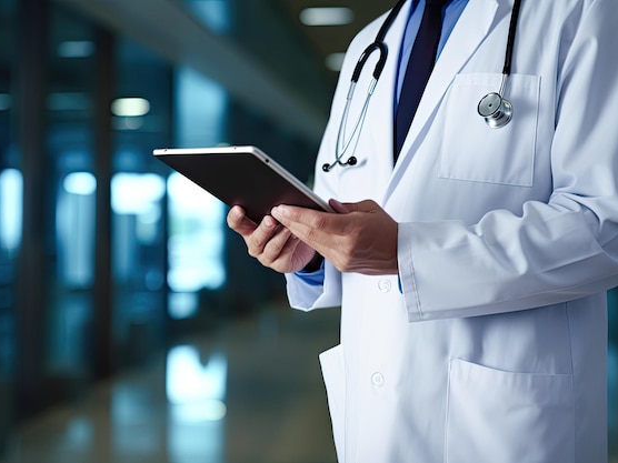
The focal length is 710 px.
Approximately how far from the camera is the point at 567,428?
1071mm

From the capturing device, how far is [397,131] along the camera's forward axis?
4.19 feet

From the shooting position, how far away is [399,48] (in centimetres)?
139

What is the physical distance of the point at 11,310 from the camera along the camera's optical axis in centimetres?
420

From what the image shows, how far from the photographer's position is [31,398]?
4.40m

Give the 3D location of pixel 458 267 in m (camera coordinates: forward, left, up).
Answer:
(1.00, -0.21, -0.05)

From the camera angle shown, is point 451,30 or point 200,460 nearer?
point 451,30

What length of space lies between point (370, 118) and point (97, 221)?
4.42 meters

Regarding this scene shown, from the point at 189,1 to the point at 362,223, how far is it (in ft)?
16.0

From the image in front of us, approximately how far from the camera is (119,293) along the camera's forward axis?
5723 millimetres

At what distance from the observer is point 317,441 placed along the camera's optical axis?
357 cm

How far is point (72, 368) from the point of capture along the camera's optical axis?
16.1ft

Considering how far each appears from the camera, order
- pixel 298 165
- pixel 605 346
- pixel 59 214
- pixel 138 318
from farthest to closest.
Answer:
pixel 298 165 → pixel 138 318 → pixel 59 214 → pixel 605 346

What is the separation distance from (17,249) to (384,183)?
3618 mm

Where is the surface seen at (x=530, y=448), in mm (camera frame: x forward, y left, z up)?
(1065, -333, -326)

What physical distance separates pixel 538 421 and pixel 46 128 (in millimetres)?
4163

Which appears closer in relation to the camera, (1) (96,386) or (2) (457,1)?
(2) (457,1)

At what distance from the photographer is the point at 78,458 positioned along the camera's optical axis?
3432mm

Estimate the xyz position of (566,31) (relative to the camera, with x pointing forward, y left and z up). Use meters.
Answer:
(1.11, -0.40, 0.31)

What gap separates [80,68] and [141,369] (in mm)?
2390

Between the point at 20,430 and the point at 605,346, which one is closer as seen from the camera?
the point at 605,346

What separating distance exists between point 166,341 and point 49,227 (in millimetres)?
2201

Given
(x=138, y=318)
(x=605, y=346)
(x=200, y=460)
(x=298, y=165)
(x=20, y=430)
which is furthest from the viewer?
(x=298, y=165)
